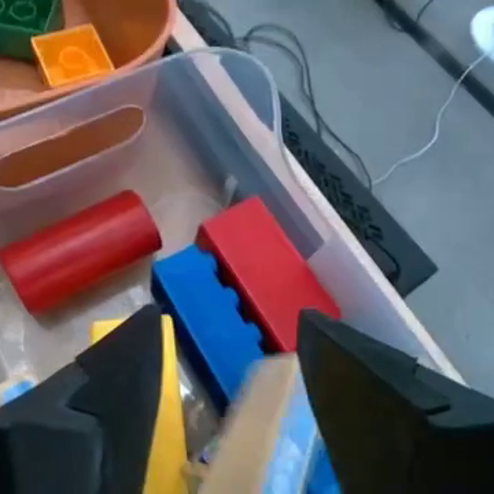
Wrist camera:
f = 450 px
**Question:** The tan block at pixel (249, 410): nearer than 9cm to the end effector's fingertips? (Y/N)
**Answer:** Y

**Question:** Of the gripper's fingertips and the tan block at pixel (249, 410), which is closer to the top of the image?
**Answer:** the gripper's fingertips

